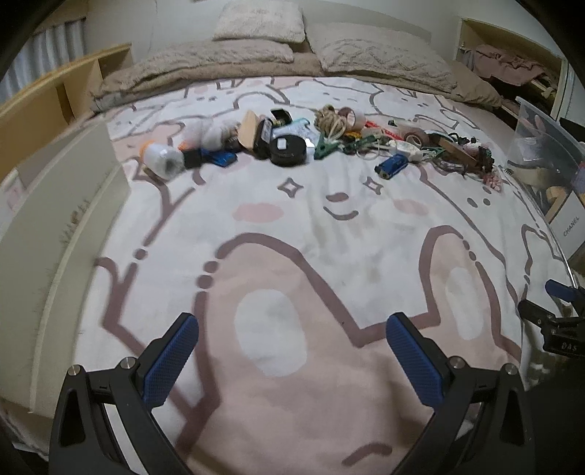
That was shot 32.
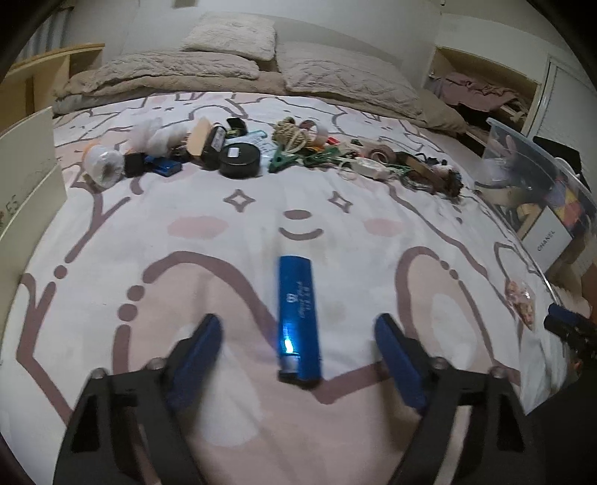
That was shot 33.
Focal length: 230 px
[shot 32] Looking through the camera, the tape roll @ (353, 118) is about thirty-one centimetres away.
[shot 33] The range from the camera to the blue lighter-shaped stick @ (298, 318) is twelve centimetres.
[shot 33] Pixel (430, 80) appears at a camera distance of ninety-nine centimetres.
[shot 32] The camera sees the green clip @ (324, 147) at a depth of twenty-eight centimetres.
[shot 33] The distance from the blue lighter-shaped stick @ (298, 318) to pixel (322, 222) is ten centimetres.
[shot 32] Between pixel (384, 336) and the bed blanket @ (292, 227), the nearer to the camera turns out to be pixel (384, 336).
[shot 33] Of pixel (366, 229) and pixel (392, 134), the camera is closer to pixel (366, 229).
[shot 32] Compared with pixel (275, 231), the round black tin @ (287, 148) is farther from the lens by six centimetres.
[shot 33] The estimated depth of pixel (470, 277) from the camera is eighteen centimetres.
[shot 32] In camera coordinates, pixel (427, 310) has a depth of fifteen centimetres.
